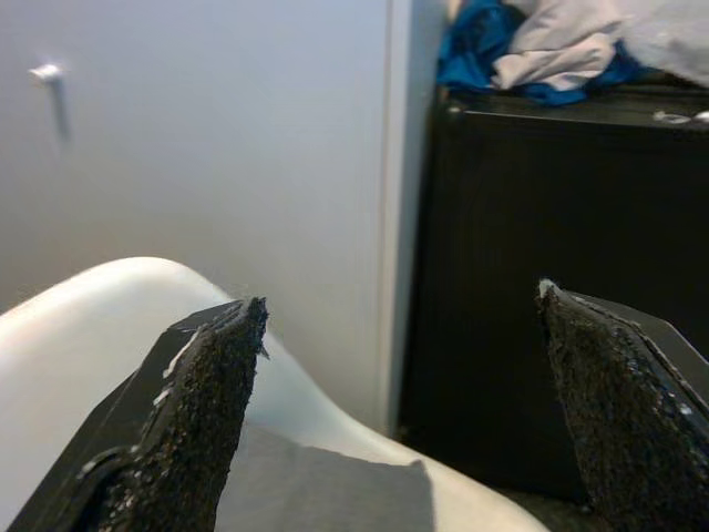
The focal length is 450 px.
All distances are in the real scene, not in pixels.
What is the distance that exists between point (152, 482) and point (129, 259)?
376mm

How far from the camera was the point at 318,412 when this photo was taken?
530mm

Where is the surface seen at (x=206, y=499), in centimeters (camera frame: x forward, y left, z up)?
(7.5, 2.6, -3.9)

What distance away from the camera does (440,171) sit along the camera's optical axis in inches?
20.84

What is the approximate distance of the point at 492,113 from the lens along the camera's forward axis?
476 millimetres

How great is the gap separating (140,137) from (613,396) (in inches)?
18.61

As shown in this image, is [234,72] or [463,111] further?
[463,111]

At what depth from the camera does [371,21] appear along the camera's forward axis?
12.99 inches

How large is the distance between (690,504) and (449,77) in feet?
1.75

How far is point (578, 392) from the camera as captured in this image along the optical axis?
0.09m

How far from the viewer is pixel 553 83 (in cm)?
51.3

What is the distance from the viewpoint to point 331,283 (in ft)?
1.64

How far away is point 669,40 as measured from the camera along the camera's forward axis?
492mm

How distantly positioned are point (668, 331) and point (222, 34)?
1.255 ft

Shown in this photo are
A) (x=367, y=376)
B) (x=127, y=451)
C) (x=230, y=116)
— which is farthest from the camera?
(x=367, y=376)

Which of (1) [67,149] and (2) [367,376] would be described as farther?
(2) [367,376]

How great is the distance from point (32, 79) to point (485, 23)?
18.72 inches

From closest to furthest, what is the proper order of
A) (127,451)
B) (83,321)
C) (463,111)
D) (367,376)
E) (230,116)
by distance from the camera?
(127,451) < (83,321) < (230,116) < (463,111) < (367,376)

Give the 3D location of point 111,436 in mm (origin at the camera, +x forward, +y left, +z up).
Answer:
(62, 34, -23)

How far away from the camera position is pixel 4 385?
29.2 centimetres

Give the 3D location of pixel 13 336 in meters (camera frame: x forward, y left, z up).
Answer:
(0.314, 0.241, -0.048)

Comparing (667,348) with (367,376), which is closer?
(667,348)

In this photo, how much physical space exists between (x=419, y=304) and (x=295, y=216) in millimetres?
283
